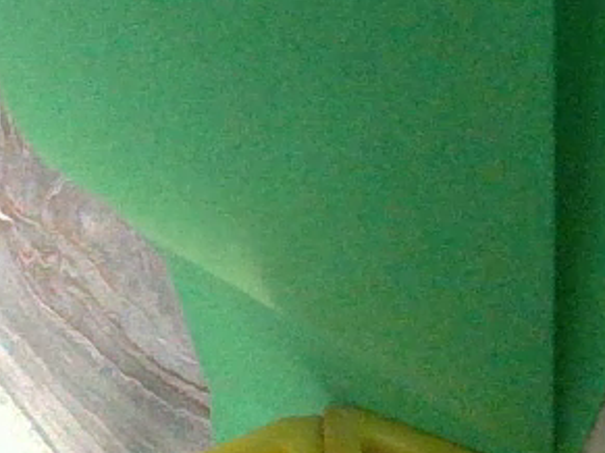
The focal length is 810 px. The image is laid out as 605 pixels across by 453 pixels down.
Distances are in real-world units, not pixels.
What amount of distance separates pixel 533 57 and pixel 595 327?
2.3cm

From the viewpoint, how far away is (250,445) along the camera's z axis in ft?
0.277

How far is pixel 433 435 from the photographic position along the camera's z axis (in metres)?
0.085

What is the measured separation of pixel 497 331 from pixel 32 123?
95 millimetres

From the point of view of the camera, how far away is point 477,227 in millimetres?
72

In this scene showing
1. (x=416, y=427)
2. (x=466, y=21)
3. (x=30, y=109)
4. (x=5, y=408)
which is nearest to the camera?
(x=466, y=21)

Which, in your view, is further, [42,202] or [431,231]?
[42,202]

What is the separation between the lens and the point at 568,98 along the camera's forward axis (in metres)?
0.062

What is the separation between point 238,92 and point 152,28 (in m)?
0.017

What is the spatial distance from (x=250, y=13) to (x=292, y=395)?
47mm

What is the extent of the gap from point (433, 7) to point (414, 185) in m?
0.017

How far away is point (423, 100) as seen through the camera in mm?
71

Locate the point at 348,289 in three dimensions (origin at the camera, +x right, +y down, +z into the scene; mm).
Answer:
(5, 7, 87)

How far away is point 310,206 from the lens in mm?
87

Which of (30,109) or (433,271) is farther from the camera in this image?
(30,109)

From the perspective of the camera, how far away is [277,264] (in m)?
0.095

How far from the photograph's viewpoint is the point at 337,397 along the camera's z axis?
9.5cm

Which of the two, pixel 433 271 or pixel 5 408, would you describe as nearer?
pixel 433 271

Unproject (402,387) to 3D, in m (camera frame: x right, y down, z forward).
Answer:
(0.010, 0.017, 0.086)

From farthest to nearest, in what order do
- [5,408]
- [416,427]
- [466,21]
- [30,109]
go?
[5,408], [30,109], [416,427], [466,21]

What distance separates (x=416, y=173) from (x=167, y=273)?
0.179 feet

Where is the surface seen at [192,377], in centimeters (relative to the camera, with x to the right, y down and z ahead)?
(-1.6, 2.2, 12.2)

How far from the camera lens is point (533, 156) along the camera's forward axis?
6.5 centimetres
